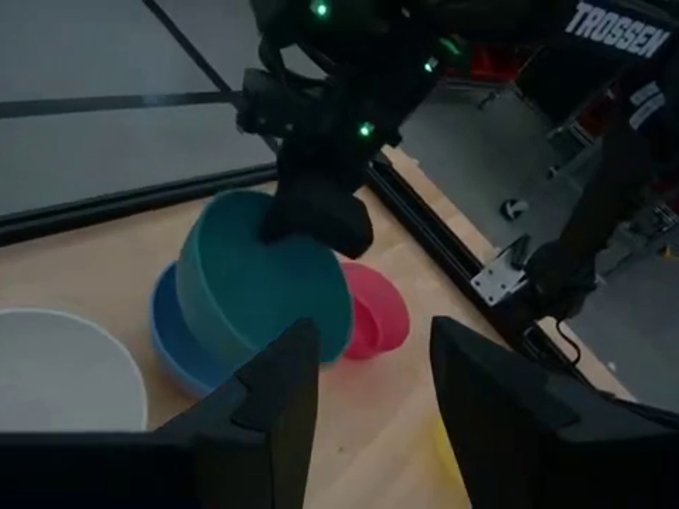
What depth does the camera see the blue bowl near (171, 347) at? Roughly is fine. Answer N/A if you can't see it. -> 36 centimeters.
